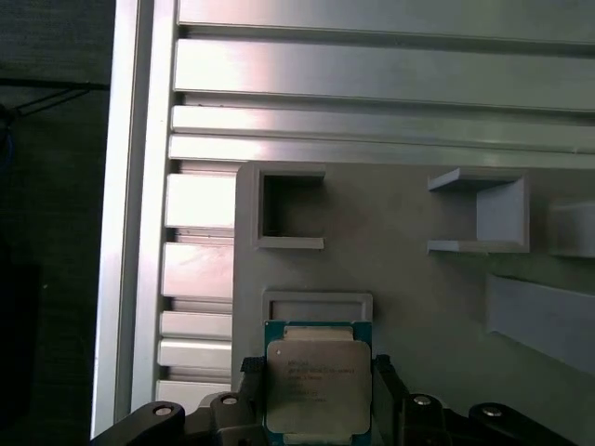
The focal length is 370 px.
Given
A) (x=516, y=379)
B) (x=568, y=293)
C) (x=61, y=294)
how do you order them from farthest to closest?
(x=61, y=294) → (x=516, y=379) → (x=568, y=293)

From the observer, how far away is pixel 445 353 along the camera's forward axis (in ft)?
0.67

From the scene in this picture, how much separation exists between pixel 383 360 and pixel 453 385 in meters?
0.08

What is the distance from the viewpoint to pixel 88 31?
3.571 feet

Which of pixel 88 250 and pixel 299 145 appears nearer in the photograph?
pixel 299 145

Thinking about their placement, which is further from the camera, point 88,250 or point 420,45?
point 88,250

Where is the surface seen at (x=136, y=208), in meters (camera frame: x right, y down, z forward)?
(-0.093, -0.011, 0.215)

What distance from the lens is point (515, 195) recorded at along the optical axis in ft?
0.56

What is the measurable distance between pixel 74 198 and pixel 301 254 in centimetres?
108.3

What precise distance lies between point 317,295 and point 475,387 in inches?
4.09

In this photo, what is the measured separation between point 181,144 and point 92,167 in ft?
3.32

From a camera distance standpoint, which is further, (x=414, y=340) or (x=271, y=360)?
(x=414, y=340)

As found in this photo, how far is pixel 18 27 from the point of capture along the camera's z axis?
42.96 inches

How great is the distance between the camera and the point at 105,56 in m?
1.08

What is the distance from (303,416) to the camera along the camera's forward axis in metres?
0.15

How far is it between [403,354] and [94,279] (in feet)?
3.51

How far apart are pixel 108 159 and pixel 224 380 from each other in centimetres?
14.5

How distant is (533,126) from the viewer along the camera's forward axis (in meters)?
0.21

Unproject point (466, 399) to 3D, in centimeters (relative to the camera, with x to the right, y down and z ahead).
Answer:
(9.5, 9.6, 20.3)

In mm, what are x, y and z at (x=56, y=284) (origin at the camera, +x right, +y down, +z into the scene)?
(-692, 167, 1055)

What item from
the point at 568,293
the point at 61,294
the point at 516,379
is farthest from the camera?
the point at 61,294

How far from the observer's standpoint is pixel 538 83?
0.701 feet

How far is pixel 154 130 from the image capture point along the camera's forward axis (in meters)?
0.21
